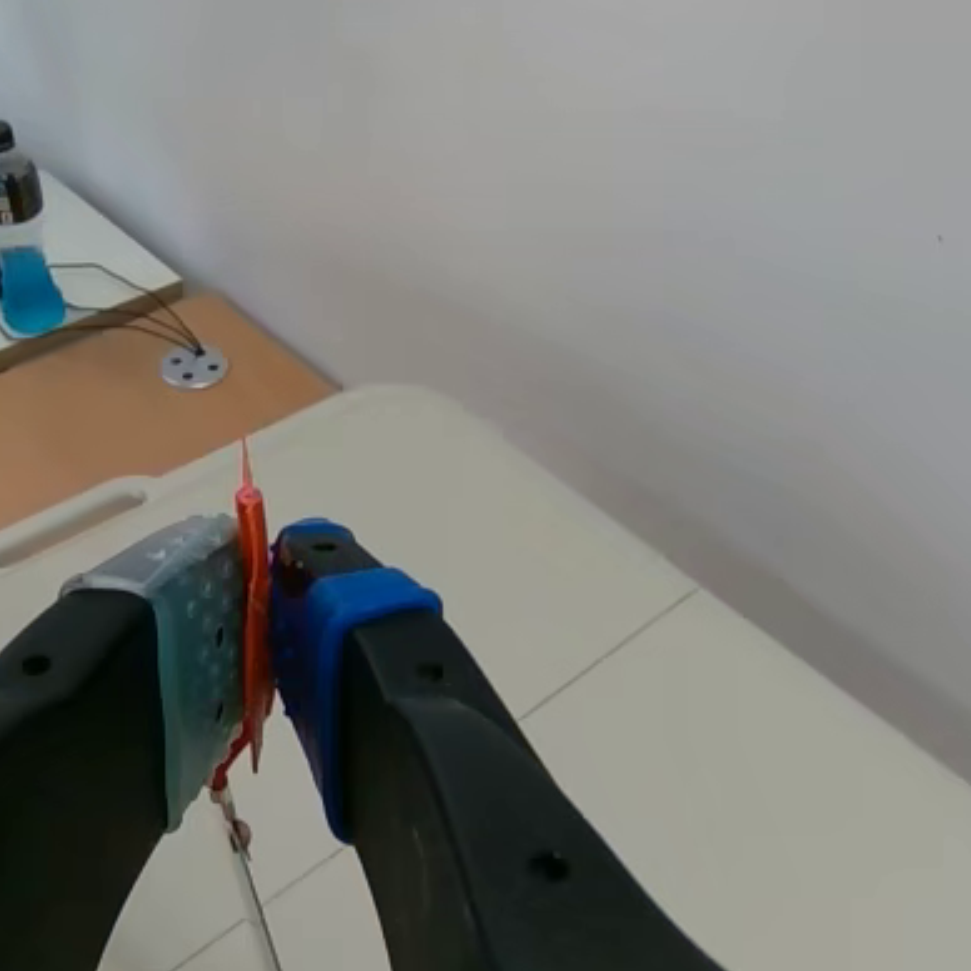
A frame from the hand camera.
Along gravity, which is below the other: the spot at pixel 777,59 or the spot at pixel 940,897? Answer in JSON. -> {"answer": "spot at pixel 940,897"}
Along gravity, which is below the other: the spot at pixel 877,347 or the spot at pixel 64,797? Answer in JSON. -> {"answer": "spot at pixel 877,347"}
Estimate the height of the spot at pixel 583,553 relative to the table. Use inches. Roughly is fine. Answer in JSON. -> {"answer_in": 0}
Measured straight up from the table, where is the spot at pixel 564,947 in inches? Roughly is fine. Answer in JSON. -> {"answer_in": 15}
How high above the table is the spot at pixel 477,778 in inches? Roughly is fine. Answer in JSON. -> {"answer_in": 15}
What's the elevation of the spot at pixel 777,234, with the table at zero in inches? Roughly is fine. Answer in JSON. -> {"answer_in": 6}
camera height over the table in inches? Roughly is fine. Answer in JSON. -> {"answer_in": 17}
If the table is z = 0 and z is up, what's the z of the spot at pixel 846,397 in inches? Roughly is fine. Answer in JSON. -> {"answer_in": 3}
